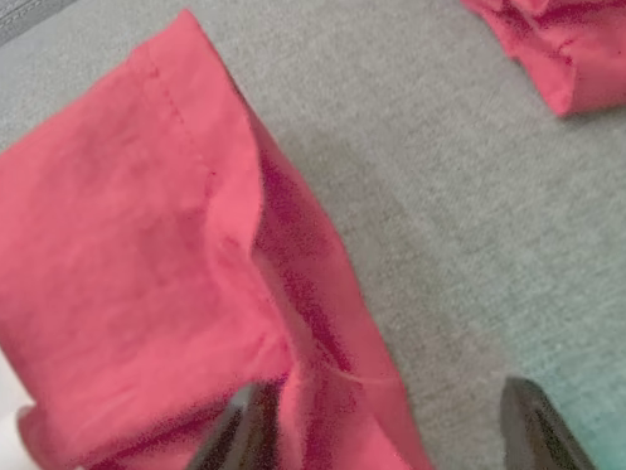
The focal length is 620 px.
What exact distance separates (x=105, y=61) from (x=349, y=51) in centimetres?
9.9

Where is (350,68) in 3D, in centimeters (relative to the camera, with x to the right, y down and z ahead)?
(1.0, -4.2, 17.2)

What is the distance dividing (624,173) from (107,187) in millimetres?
110

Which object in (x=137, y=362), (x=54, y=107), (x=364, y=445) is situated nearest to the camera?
(x=364, y=445)

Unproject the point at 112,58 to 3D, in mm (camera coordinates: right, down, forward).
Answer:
(-67, -58, 233)

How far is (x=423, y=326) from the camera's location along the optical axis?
0.111 meters

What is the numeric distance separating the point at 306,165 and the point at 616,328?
0.081 m

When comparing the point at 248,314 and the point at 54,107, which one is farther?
the point at 54,107

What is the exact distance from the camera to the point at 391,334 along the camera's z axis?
112 millimetres

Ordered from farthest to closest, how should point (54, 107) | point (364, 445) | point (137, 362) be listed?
1. point (54, 107)
2. point (137, 362)
3. point (364, 445)

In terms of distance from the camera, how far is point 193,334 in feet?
0.395

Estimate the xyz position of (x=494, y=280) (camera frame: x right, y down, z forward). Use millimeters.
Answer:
(33, 8, 112)

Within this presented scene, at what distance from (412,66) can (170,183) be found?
0.066m

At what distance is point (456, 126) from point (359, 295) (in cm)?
4.8

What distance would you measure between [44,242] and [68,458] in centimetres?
5.1

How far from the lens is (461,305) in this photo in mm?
111

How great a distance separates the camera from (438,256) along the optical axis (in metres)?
0.120

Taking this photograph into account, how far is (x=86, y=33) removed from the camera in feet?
0.885

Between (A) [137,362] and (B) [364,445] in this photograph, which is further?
(A) [137,362]

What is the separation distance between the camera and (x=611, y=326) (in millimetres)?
98

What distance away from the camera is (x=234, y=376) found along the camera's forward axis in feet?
0.380

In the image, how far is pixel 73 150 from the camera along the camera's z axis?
0.158 metres
